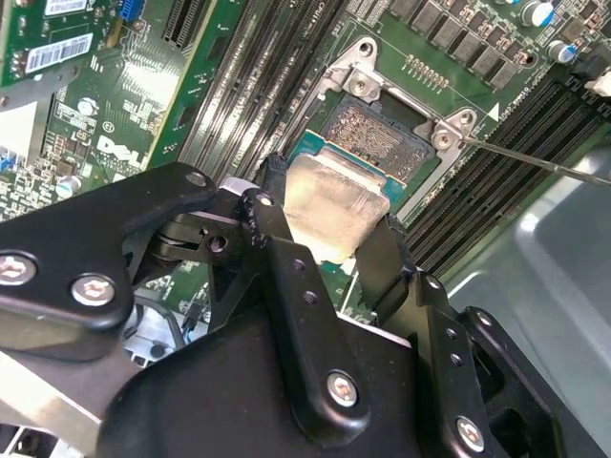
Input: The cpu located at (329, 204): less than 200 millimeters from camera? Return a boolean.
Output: True
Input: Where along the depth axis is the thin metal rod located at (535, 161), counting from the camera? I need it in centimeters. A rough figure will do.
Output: Somewhere near 13 centimeters.
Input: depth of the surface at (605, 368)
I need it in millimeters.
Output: It's 138 millimeters away.
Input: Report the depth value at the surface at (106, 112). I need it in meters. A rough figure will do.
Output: Somewhere near 0.17 meters.
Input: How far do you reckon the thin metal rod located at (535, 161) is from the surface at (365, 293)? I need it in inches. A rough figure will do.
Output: ~3 inches
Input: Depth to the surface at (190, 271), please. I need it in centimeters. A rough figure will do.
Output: Its depth is about 22 centimeters.
